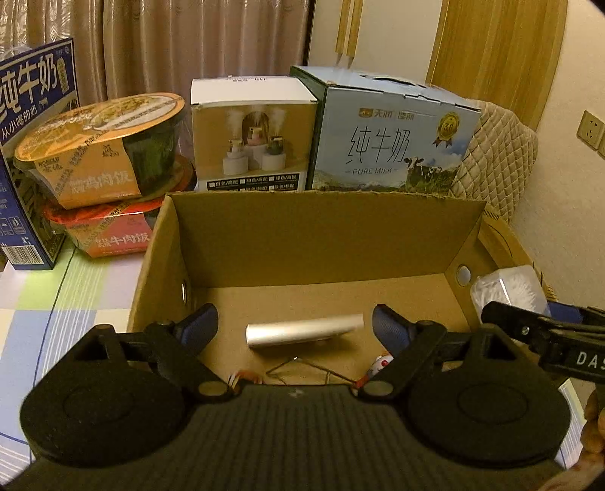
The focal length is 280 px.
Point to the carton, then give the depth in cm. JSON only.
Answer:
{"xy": [325, 242], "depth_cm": 27.2}

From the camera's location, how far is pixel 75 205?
0.232m

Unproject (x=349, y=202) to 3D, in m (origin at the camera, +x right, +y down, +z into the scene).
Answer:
(0.047, -0.033, 0.242)

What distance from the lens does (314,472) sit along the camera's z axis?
36 mm

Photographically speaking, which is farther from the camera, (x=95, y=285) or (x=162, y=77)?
(x=162, y=77)

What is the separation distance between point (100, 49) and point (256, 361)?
1272 millimetres

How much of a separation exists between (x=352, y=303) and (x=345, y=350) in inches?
2.33

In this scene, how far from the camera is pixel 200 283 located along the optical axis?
291mm

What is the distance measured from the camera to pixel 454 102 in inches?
12.32

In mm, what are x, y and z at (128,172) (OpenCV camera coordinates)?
(-160, -65, 229)

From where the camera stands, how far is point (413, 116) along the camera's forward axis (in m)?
0.305

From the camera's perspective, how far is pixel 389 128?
309 millimetres

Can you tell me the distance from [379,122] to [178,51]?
1083 millimetres

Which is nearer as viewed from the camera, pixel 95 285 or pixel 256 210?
pixel 256 210

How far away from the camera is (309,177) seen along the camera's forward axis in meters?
0.335

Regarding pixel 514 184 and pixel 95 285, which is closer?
pixel 95 285

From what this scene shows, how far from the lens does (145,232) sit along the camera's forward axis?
289 millimetres

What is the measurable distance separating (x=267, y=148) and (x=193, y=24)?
1.020 metres
